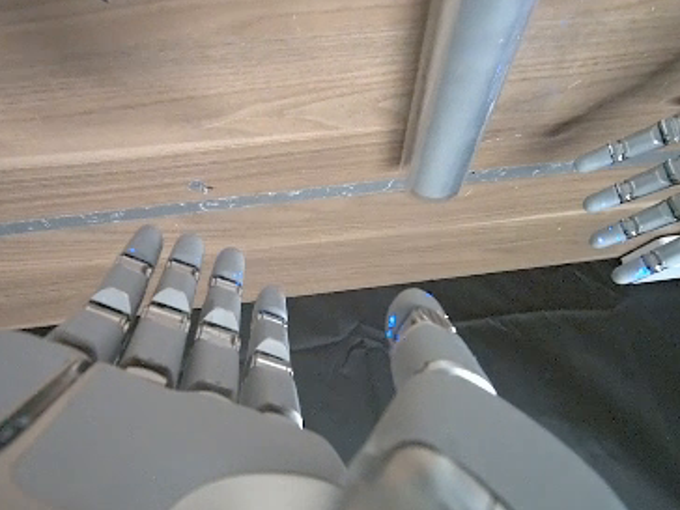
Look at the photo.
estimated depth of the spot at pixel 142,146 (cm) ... 29.3
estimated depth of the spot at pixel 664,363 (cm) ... 70.9
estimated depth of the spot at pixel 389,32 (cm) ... 27.6
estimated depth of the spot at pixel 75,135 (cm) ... 26.6
